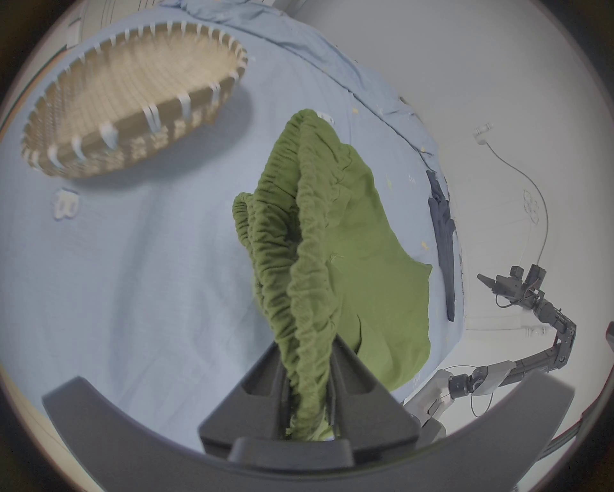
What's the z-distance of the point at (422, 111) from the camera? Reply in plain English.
Looks like 118.5 cm.
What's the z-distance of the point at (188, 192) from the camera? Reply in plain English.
Looks like 14.2 cm.
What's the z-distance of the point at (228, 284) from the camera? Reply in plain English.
Looks like 15.2 cm.
